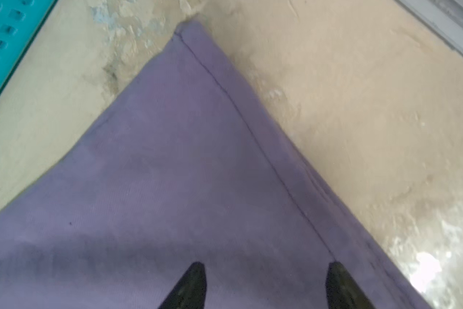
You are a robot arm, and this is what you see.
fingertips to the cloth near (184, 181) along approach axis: 6 cm
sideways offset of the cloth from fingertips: 5 cm to the left
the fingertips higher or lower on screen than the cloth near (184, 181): lower
